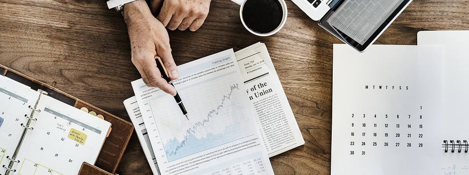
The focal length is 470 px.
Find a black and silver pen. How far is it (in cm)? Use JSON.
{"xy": [168, 80], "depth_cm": 89.8}
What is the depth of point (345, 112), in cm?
94.2
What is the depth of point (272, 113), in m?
0.944
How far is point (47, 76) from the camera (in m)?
0.946
